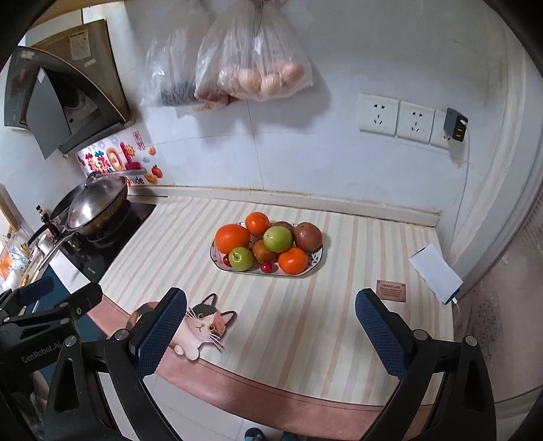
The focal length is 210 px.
Input: What's the range from the camera to the surface at (343,287)?
Output: 16.8 in
Input: How far does the surface at (355,277) lie from the point of view of this shot?
Output: 17.2 in
Input: How far away from the viewer does the surface at (144,218) sit?
Output: 27.9 in
Input: I'd like the distance from the camera to the surface at (200,174).
Output: 26.4 in
Input: How far into the scene is the surface at (92,232), counting from the camera?
Output: 21.6 in
Input: What's the 3D distance the surface at (144,218) to the surface at (343,287)?
Output: 28.6 in
Input: Which is at less depth: the surface at (313,390) or the surface at (398,265)?
Output: the surface at (313,390)
